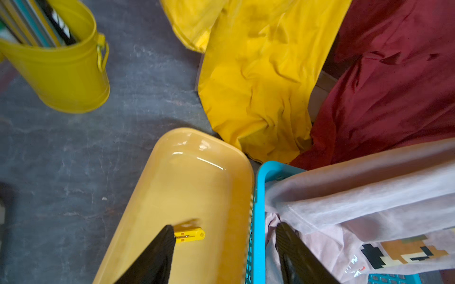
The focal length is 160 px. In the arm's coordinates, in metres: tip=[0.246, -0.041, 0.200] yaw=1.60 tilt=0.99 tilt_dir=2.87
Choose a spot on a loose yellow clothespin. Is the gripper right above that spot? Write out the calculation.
Loose yellow clothespin: at (191, 235)
Going straight down, the gripper lands at: (176, 227)
Gap right in the image ≈ 0.020 m
Gap up in the image ≈ -0.010 m
Image right, in the arm's axes = (cos(yaw), sin(yaw)) = (cos(1.60), sin(1.60)) = (-0.029, 1.000)
Image up, in the arm's axes = (-sin(yaw), cos(yaw)) = (-1.000, -0.029)
Move = gap right × image right + gap up × image up = 0.020 × (-0.029, 1.000) + (-0.010) × (-1.000, -0.029) = (0.009, 0.020) m
New position = tip + move = (0.246, -0.041) + (0.009, 0.020) = (0.255, -0.021) m
Length of the move = √(0.009² + 0.020²) = 0.022 m
Lined up (within 0.02 m)? 0.022 ≥ 0.02, so no
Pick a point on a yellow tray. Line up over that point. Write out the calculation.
Yellow tray: at (196, 187)
Going straight down, the gripper lands at: (176, 227)
Gap right in the image ≈ 0.027 m
Gap up in the image ≈ 0.059 m
Image right, in the arm's axes = (cos(yaw), sin(yaw)) = (cos(1.60), sin(1.60)) = (-0.029, 1.000)
Image up, in the arm's axes = (-sin(yaw), cos(yaw)) = (-1.000, -0.029)
Move = gap right × image right + gap up × image up = 0.027 × (-0.029, 1.000) + 0.059 × (-1.000, -0.029) = (-0.060, 0.025) m
New position = tip + move = (0.246, -0.041) + (-0.060, 0.025) = (0.186, -0.016) m
Length of the move = √((-0.060)² + 0.025²) = 0.065 m
Lined up before the move (within 0.02 m)? 0.065 ≥ 0.02, so no
